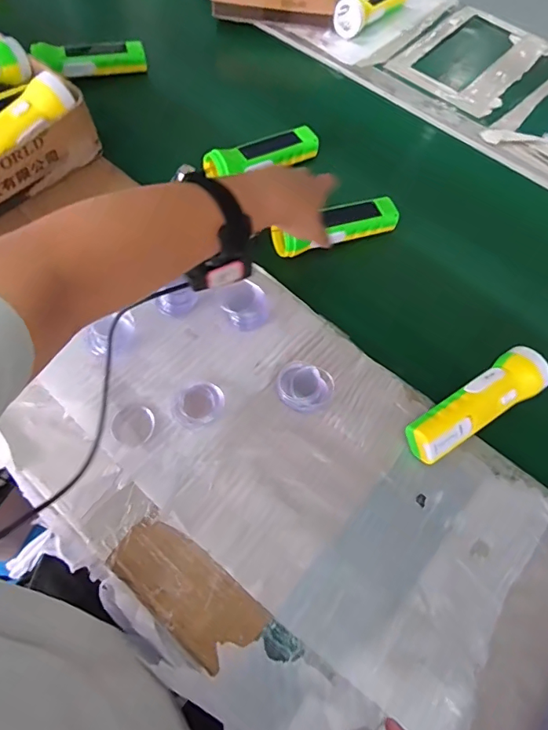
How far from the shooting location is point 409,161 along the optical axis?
2.321 ft

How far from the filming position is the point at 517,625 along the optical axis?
1.355ft

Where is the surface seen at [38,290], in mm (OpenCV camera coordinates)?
(-149, -47, 289)

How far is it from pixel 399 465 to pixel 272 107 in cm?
66.0

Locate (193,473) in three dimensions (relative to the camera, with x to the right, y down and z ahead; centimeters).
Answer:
(-8.0, 10.9, 45.6)

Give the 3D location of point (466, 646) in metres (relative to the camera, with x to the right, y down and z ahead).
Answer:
(0.170, 0.248, 0.403)

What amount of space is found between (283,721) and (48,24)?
1408 millimetres

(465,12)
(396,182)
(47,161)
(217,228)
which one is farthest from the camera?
(465,12)

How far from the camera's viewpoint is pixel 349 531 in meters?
0.440

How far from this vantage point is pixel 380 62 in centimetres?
75.7

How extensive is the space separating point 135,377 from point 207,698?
30.0 cm

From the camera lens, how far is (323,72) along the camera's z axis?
0.753 metres

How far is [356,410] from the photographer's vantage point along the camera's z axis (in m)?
0.490

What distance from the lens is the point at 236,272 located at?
44.6cm

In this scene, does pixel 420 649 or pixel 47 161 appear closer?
pixel 420 649

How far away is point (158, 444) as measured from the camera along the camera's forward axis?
1.528 ft

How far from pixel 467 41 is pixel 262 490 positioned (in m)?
0.838

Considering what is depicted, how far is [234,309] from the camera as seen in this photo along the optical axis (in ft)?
1.674

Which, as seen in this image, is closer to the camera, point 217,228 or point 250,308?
point 217,228

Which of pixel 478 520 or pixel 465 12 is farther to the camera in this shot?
pixel 465 12

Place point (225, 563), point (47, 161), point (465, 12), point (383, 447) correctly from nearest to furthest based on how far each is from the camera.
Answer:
point (225, 563) → point (383, 447) → point (47, 161) → point (465, 12)

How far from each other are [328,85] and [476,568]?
2.394ft

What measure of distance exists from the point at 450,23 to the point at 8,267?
89.0 centimetres
